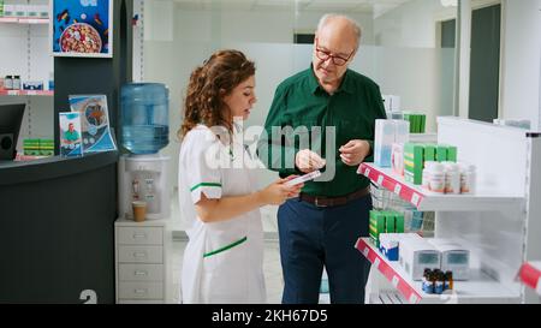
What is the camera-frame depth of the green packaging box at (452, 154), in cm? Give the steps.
Edge pixels: (452, 145), (452, 161)
True size across the line of sight ≈ 5.8 cm
Apparent size = 161 - 145 = 16 px
Focal length ≈ 690 px
Distance = focal length · true size / apparent size = 690 · 5.8 / 16 = 250.1 cm
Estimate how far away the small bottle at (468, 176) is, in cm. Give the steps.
Edge pixels: (468, 163), (468, 194)
True size across the line of sight ≈ 10.2 cm
Apparent size = 194 - 163 = 31 px
Distance = focal length · true size / apparent size = 690 · 10.2 / 31 = 227.0 cm
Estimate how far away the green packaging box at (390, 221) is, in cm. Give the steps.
Edge pixels: (389, 210), (390, 232)
True size across the line of sight ≈ 9.7 cm
Apparent size = √((390 - 389)² + (232 - 210)²) = 22 px
Distance = focal length · true size / apparent size = 690 · 9.7 / 22 = 304.2 cm
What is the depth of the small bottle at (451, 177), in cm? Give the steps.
Edge pixels: (451, 161), (452, 194)
True size across the line of sight ≈ 10.8 cm
Apparent size = √((452 - 451)² + (194 - 161)²) = 33 px
Distance = focal length · true size / apparent size = 690 · 10.8 / 33 = 225.8 cm
